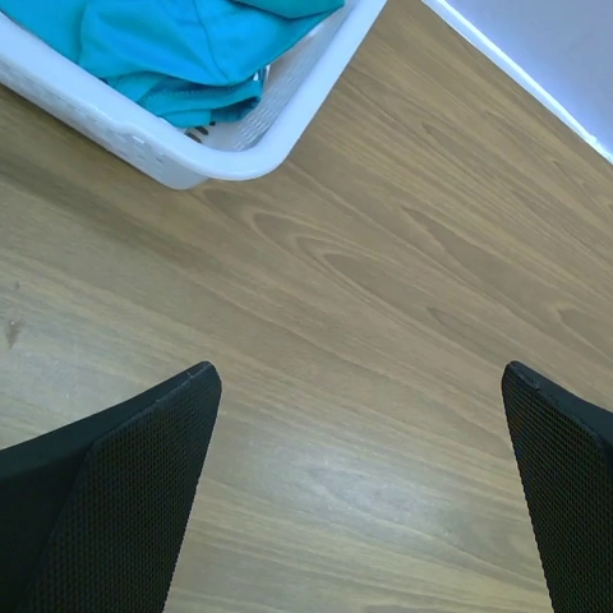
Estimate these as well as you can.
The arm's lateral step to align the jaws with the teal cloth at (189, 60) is 11cm left.
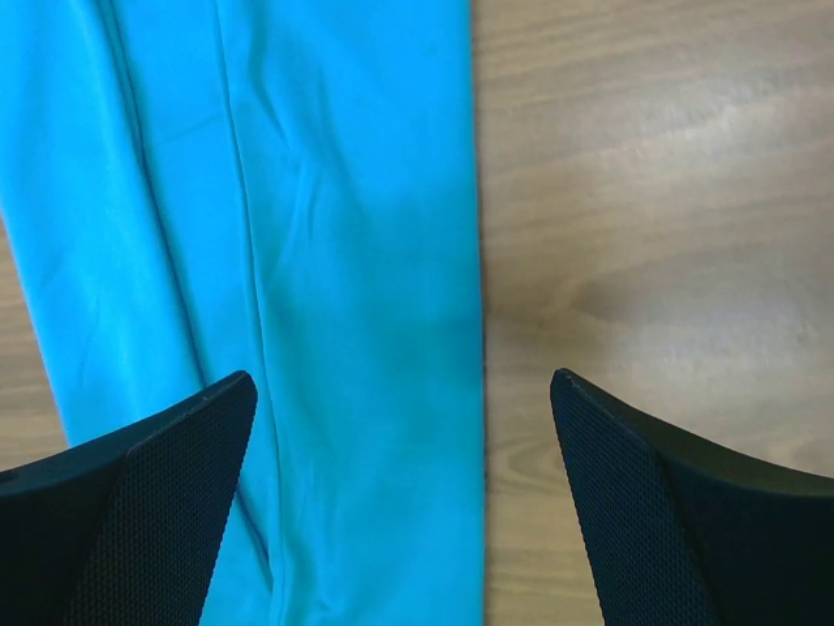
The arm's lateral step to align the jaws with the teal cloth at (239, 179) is 7cm left.
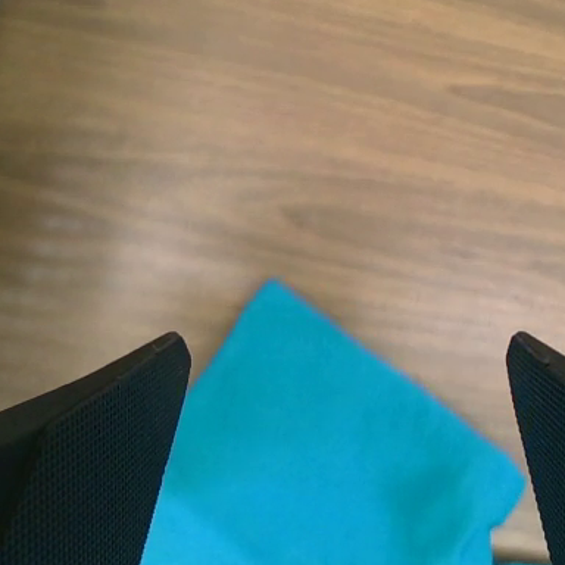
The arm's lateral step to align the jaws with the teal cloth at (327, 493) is 1cm left.
